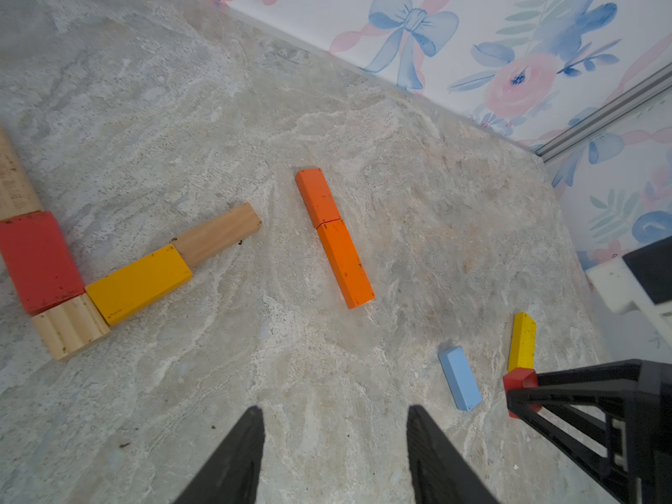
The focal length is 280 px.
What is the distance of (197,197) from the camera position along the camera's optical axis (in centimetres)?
26.0

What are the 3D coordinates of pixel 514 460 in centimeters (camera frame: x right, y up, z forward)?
(21.8, -23.9, 33.8)

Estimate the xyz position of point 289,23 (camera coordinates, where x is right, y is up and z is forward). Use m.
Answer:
(-0.067, 0.305, 0.407)

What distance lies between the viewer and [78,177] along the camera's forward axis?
0.725 ft

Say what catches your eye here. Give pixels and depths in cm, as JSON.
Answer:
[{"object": "yellow block", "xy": [139, 283], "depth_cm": 20.4}, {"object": "red block", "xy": [36, 261], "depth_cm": 18.2}]

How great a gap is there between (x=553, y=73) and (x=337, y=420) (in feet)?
2.19

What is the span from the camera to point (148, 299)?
204 millimetres

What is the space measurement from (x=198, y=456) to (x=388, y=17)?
53.5 centimetres

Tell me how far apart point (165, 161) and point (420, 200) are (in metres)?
0.32

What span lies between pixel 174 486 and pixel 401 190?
372 mm

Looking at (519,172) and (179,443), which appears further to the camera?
(519,172)

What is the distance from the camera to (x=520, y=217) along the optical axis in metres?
0.54

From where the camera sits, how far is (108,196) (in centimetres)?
22.6

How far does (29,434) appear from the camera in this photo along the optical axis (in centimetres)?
16.6

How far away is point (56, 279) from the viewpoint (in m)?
0.18

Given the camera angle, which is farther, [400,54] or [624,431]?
[400,54]

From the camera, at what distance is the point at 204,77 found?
30.6 centimetres

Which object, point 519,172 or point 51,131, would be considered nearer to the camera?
point 51,131
